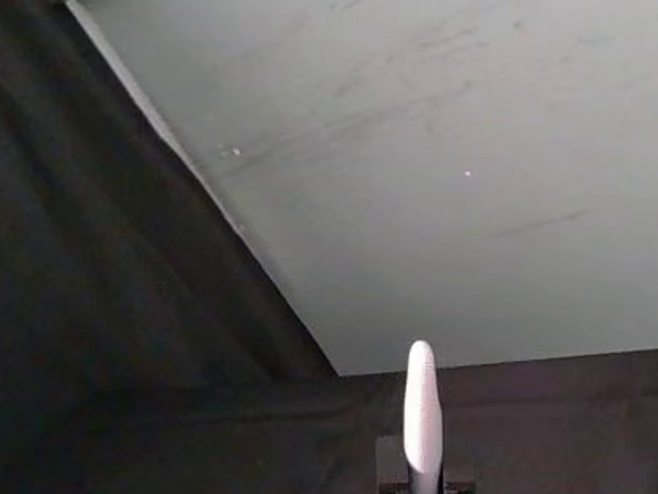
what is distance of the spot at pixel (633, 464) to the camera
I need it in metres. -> 0.335m
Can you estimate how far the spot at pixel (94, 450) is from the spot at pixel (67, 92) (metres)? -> 0.484m
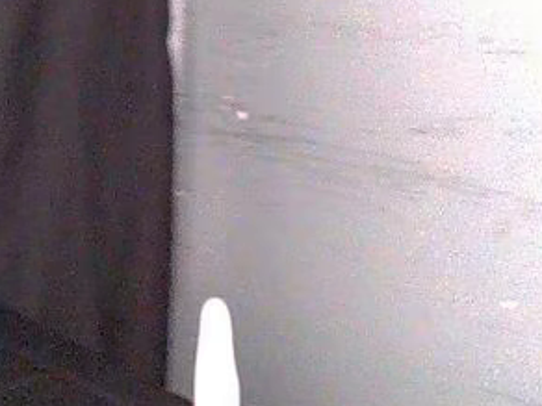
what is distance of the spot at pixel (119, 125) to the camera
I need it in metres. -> 0.879m
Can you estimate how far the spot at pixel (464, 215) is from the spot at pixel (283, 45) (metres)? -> 0.268m
